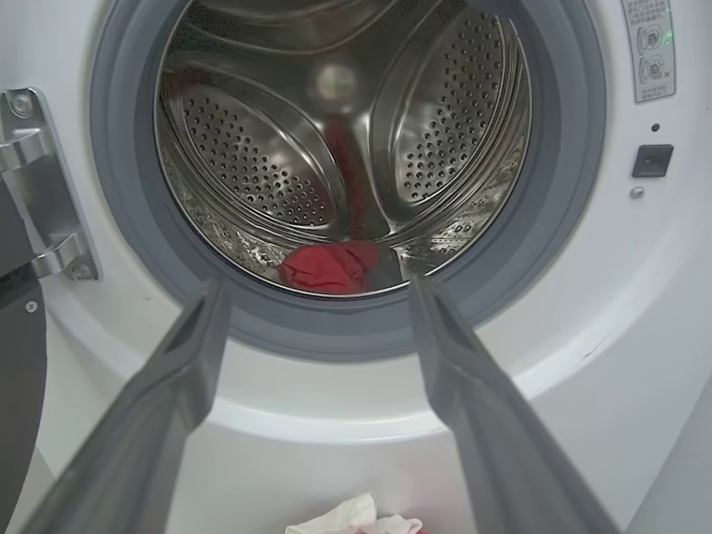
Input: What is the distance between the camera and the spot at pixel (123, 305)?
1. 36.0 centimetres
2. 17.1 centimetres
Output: 1.
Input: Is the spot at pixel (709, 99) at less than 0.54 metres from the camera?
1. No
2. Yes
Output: 2.
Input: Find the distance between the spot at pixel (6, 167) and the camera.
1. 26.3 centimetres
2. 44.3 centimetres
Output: 1.
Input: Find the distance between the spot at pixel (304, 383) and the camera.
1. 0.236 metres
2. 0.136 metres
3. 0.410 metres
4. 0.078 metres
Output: 3.
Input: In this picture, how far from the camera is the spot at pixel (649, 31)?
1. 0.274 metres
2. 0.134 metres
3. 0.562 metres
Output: 1.
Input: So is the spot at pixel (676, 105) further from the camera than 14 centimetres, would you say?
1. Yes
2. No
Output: 1.
